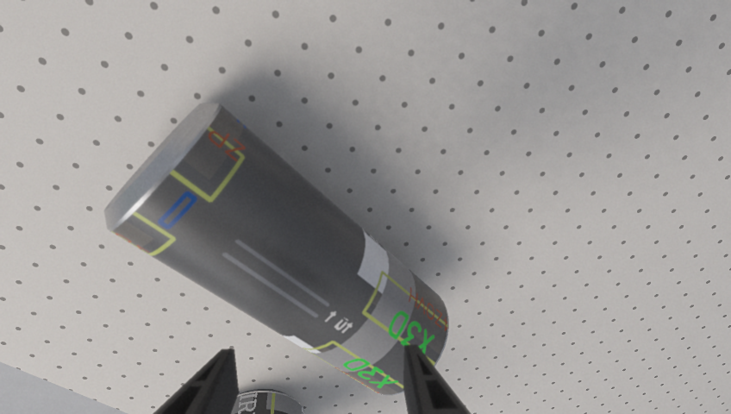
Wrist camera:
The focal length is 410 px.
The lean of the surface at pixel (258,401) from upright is 0 deg.
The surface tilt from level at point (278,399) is 90 deg.
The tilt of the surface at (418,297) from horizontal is 71 deg.
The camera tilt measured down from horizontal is 58 deg.
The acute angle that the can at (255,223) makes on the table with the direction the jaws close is 48 deg.
